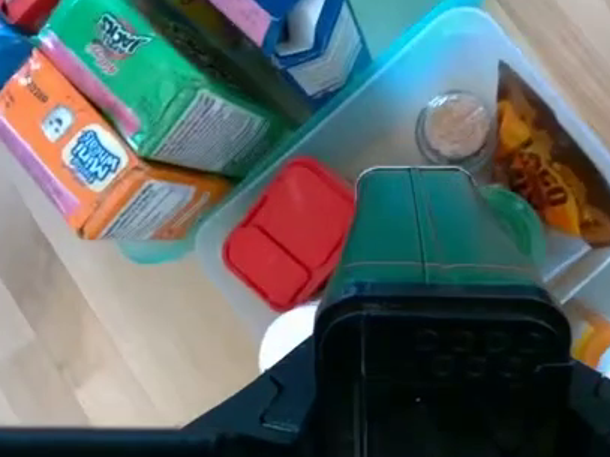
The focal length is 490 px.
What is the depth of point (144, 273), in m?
0.326
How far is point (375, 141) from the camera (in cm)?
29.5
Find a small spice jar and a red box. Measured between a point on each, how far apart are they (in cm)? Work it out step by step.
Small spice jar: pixel (457, 120), depth ~ 23.5 cm
Red box: pixel (284, 243), depth ~ 22.2 cm
Offset in the image plane ~ 10.1 cm
Depth offset = 23.5 - 22.2 = 1.3 cm
Total distance = sqrt(offset in the image plane**2 + depth offset**2) = sqrt(10.1**2 + 1.3**2) = 10.2 cm
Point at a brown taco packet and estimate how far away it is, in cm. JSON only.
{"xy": [543, 168], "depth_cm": 20.6}
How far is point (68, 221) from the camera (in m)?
0.193
